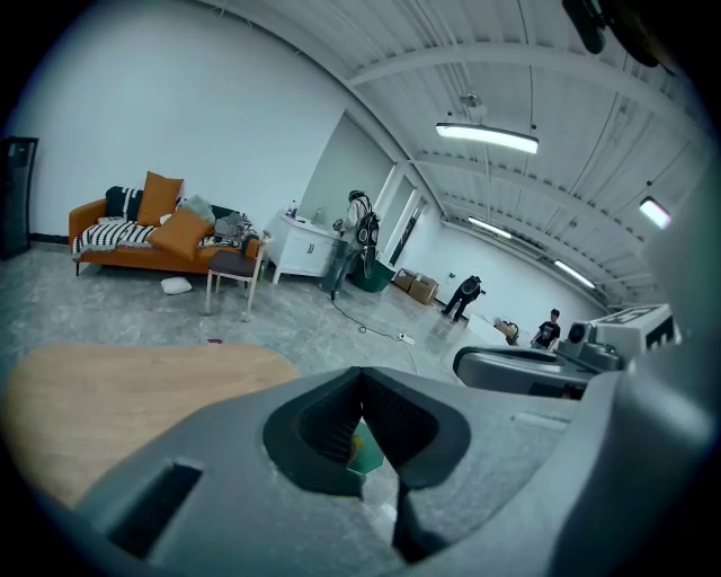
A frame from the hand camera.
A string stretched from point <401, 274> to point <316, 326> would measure 362 cm.
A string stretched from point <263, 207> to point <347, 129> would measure 169 cm.
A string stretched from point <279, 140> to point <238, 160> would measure 53 cm.
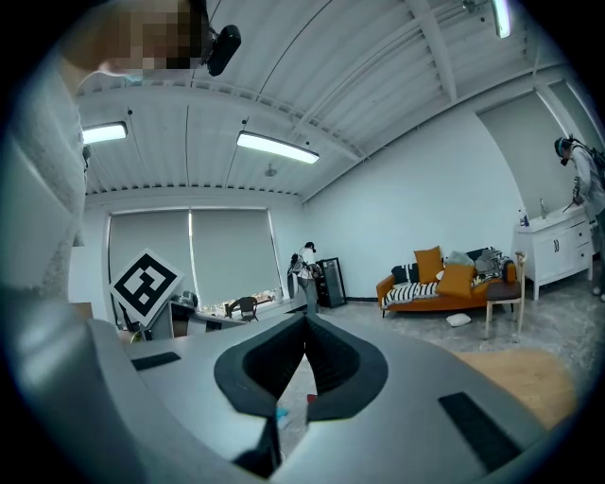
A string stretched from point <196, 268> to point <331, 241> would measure 286 cm.
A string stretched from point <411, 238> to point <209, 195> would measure 375 cm.
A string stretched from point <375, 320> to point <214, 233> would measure 325 cm.
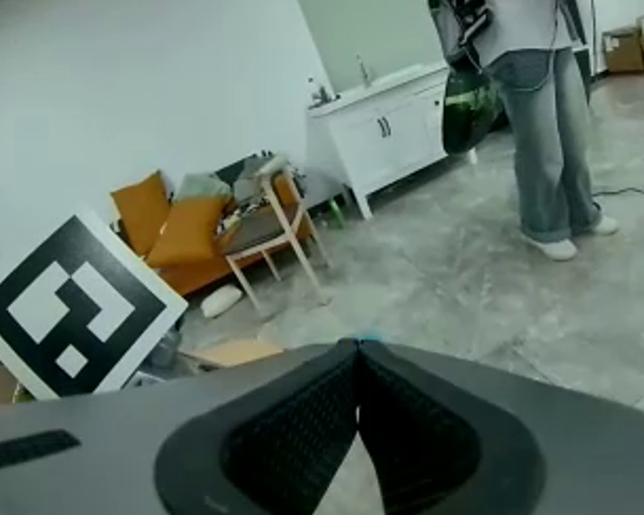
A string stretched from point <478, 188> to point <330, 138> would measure 97 cm.
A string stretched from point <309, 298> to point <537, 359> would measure 105 cm.
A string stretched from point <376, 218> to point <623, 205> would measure 139 cm.
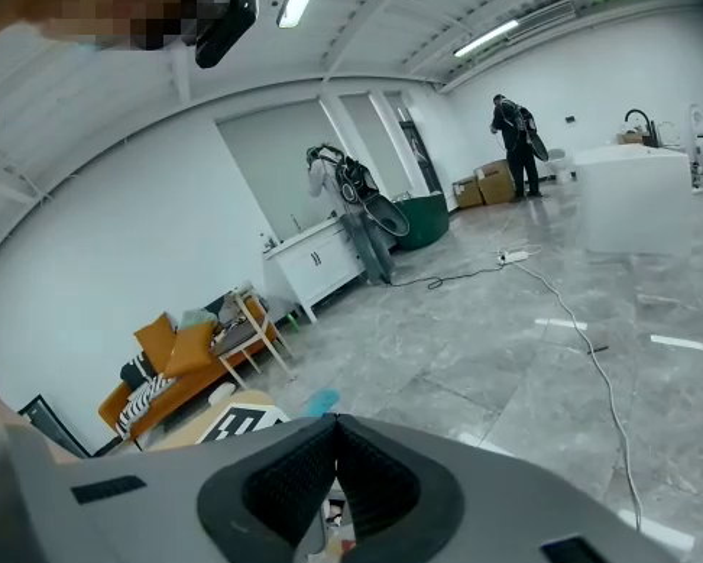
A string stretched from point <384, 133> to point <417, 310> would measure 329 cm.
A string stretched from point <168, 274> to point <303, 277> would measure 137 cm.
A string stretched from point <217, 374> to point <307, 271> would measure 120 cm.
